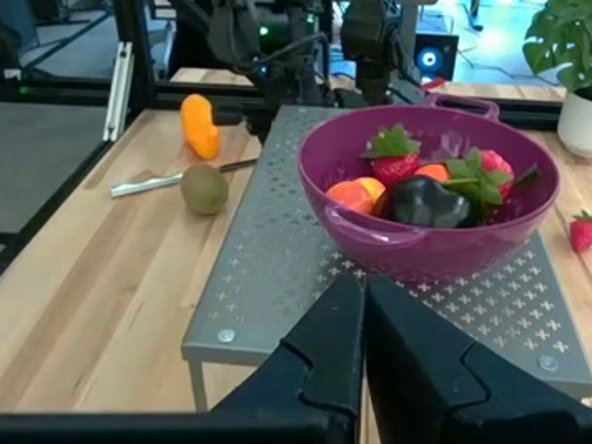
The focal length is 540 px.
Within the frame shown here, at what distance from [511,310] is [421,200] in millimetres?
86

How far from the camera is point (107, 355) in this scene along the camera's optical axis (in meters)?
0.456

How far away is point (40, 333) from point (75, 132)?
8.450 feet

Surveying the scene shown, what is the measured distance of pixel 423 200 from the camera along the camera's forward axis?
0.291 m

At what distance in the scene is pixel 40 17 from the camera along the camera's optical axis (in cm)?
411.9

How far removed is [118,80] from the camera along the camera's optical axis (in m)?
0.797

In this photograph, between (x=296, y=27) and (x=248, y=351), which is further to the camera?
(x=296, y=27)

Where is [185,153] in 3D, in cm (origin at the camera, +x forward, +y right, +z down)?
(74.4, -15.0, -9.3)

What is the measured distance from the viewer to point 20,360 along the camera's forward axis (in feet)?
1.483

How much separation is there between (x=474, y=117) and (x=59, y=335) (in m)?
0.383

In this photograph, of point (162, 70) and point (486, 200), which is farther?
point (162, 70)

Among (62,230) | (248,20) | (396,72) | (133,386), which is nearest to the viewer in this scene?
(133,386)

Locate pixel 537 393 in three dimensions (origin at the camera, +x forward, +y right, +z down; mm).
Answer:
(60, 27, 19)

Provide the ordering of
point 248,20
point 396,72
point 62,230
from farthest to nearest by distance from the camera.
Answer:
point 396,72 > point 62,230 > point 248,20

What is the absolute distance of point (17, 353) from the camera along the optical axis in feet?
1.505

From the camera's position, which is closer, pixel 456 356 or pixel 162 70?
pixel 456 356

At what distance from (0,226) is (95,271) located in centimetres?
184.3

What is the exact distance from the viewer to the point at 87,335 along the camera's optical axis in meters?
0.475

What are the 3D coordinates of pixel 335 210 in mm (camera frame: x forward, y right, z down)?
(271, 20, -6)

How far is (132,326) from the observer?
48.2 cm

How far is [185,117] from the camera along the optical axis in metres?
0.745

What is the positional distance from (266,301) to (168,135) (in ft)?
1.747

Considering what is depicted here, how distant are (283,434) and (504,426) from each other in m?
0.022
